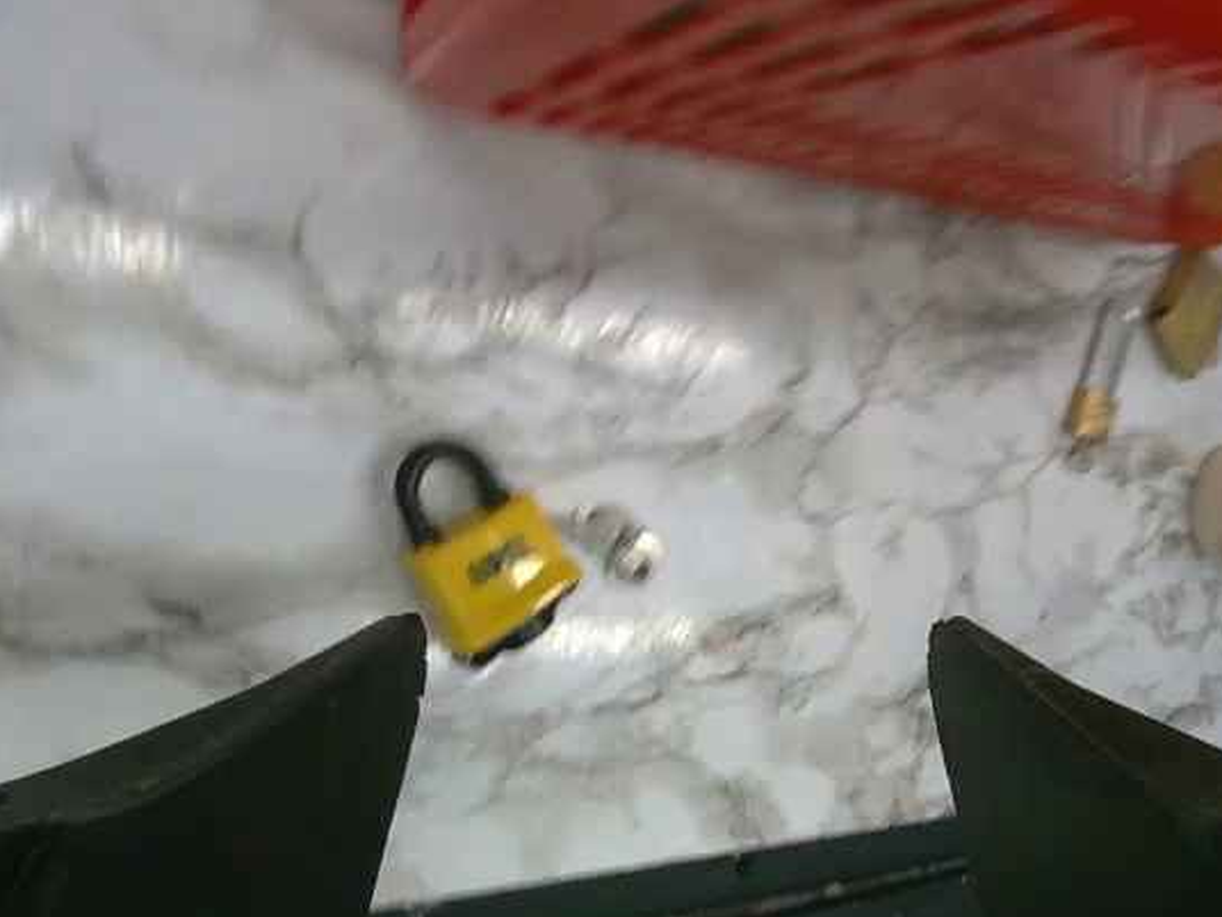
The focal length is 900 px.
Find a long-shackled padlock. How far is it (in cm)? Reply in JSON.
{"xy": [495, 573], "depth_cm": 27.8}
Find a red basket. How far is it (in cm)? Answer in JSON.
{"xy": [876, 51], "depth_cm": 16.4}
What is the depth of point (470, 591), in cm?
27.4
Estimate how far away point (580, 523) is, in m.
0.322
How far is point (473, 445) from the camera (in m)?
0.296
